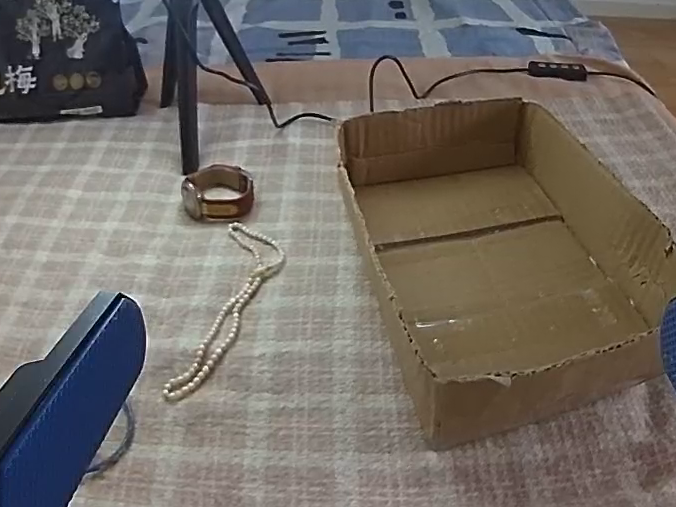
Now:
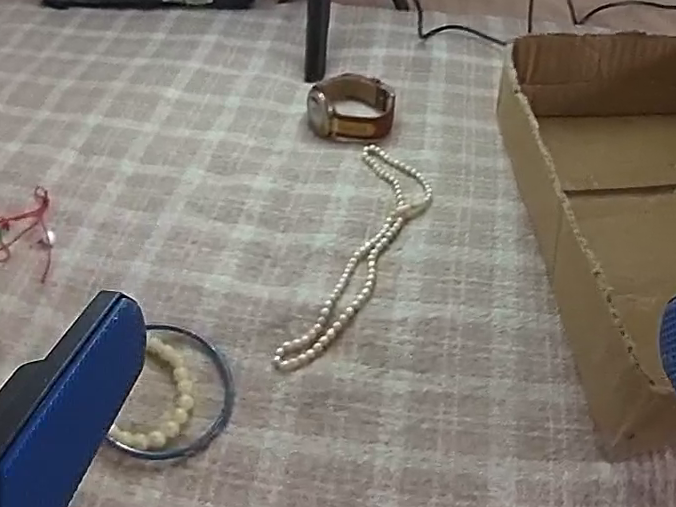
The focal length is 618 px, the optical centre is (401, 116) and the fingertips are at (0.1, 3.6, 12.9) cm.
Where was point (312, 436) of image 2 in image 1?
[196, 447]
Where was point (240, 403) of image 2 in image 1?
[139, 427]
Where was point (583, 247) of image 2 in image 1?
[389, 290]
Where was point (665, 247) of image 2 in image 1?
[490, 278]
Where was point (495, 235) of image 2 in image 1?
[337, 283]
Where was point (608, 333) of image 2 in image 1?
[411, 354]
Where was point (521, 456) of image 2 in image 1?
[360, 451]
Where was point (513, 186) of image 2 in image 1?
[353, 243]
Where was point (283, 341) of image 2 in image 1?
[170, 378]
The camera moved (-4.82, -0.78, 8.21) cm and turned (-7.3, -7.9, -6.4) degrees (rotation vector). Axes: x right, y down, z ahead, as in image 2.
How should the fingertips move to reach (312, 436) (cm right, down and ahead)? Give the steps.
In image 1: (196, 447)
Lens distortion: too large to triangulate
Depth ≈ 23.7 cm
Right of the camera ≈ -3.8 cm
Down from the camera ≈ 13.7 cm
From the fingertips = (right, down, depth) - fingertips = (-3.8, 13.7, 23.7) - (0.1, 3.6, 12.9) = (-3.9, 10.1, 10.8) cm
If I closed now, would that point be between the fingertips? no
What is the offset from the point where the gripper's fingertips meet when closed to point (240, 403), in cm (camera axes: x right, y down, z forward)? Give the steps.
In image 1: (139, 427)
Lens distortion: too large to triangulate
Depth ≈ 24.7 cm
Right of the camera ≈ -7.2 cm
Down from the camera ≈ 12.8 cm
From the fingertips = (right, down, depth) - fingertips = (-7.2, 12.8, 24.7) - (0.1, 3.6, 12.9) = (-7.3, 9.2, 11.8) cm
If I closed now, would that point be between the fingertips? no
